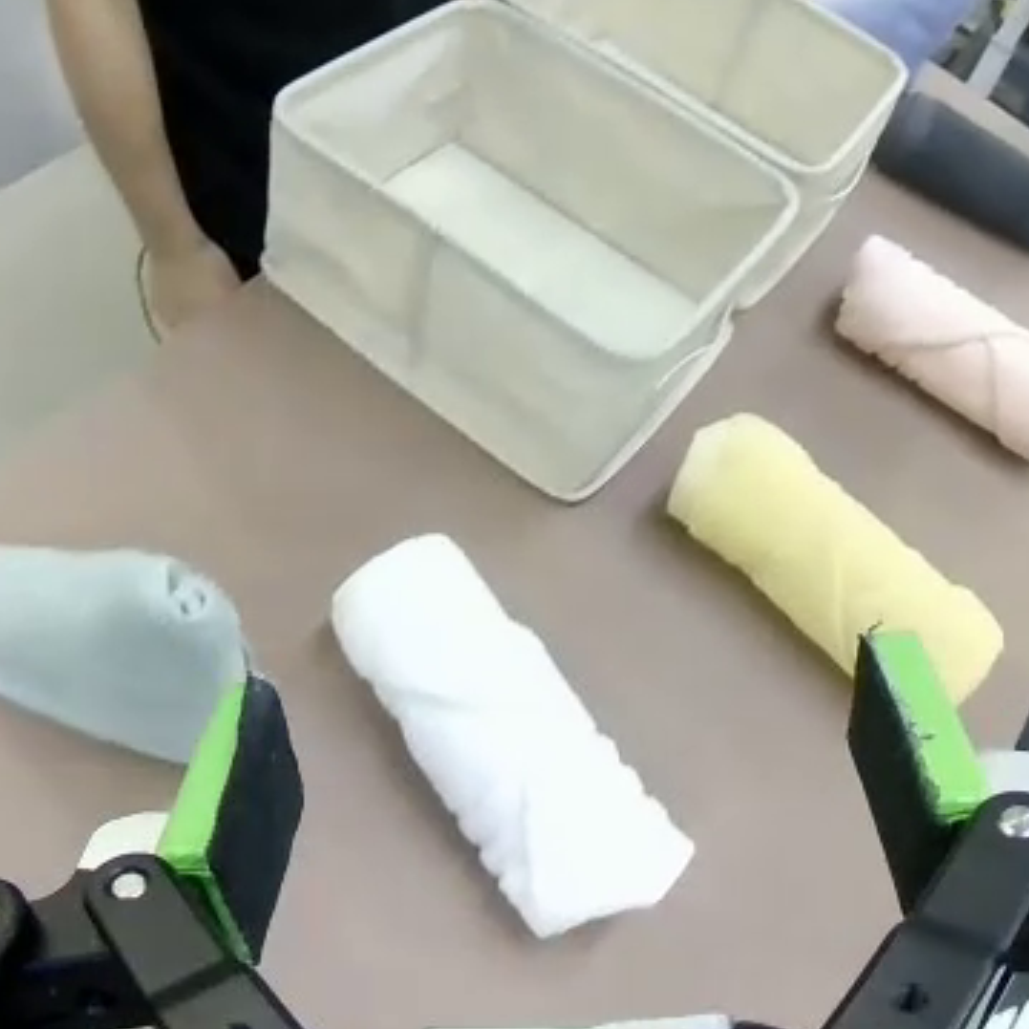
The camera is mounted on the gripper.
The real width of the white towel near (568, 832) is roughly 80 mm.
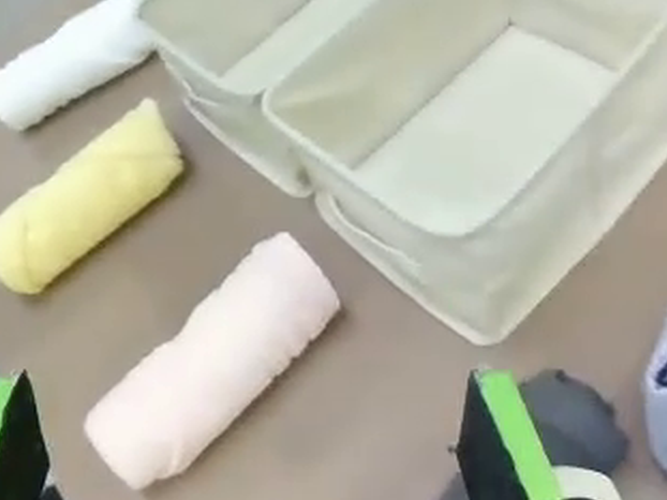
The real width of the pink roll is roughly 75 mm.
